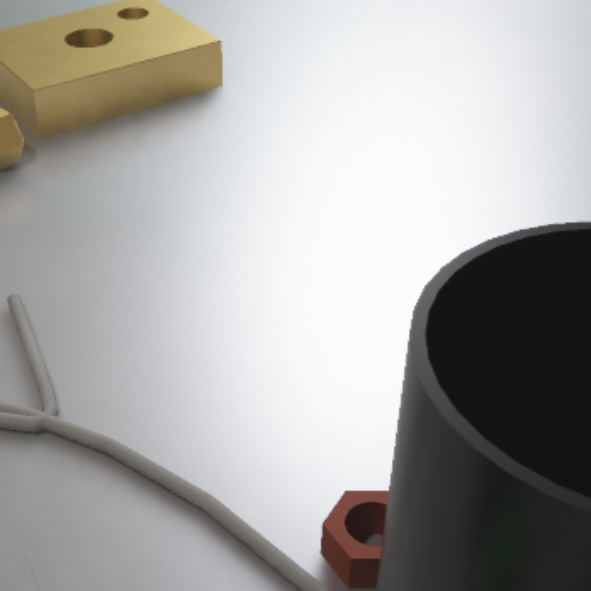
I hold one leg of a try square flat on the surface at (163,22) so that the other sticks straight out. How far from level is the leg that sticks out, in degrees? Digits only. 90
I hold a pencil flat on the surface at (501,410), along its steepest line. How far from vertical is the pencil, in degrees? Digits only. 0
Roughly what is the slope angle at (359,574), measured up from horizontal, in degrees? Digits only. 90
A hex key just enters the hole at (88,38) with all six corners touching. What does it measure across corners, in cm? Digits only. 2.6
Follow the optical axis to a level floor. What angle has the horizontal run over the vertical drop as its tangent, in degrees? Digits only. 54
